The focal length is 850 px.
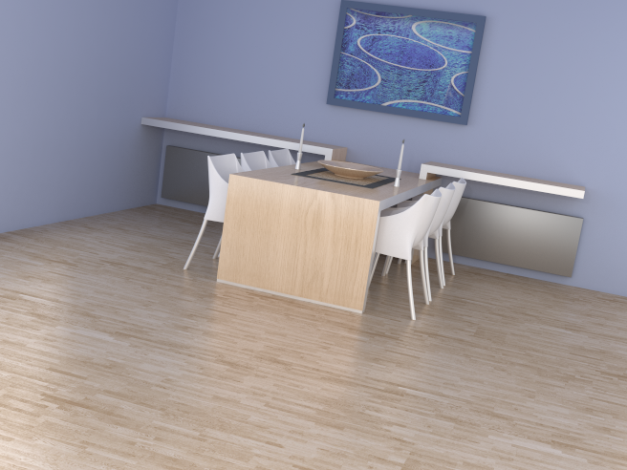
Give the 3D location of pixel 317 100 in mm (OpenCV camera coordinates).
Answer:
(38, -1206, 7635)

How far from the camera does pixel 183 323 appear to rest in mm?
4574

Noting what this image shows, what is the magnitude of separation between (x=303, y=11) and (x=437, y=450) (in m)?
5.10

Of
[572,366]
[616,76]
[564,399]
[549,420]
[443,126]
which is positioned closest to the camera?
[549,420]

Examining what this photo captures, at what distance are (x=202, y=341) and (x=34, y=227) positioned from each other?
266cm

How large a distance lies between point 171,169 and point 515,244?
3.27 meters

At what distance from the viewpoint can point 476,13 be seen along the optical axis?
7123 millimetres

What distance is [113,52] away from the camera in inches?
277

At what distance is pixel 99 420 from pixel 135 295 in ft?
5.94

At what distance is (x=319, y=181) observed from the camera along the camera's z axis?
228 inches

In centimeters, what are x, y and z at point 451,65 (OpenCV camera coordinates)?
(116, -143, 717)

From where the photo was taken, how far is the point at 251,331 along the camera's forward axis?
4599 millimetres

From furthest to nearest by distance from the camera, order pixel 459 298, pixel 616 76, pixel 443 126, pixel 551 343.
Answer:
pixel 443 126, pixel 616 76, pixel 459 298, pixel 551 343

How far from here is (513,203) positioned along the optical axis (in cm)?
722

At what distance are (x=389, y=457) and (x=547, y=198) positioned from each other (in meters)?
4.37

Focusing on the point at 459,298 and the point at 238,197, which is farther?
the point at 459,298

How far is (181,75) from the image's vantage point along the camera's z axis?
8.02 m

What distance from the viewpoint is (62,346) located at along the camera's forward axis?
3952 mm

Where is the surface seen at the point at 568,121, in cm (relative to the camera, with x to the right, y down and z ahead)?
(210, -93, 701)

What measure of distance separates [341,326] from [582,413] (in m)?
1.47

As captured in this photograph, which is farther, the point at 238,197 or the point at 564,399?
the point at 238,197

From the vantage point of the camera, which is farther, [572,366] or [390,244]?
[390,244]

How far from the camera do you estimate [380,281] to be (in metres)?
6.29
